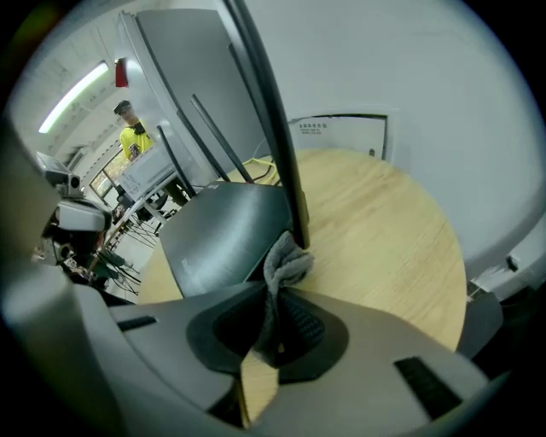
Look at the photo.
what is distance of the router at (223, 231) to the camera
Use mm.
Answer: 149
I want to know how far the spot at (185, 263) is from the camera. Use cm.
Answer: 13.4
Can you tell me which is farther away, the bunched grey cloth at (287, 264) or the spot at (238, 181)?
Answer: spot at (238, 181)
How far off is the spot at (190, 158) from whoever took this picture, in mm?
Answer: 401
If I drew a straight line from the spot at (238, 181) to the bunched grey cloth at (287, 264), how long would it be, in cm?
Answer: 29.5
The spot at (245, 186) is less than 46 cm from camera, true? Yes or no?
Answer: Yes.
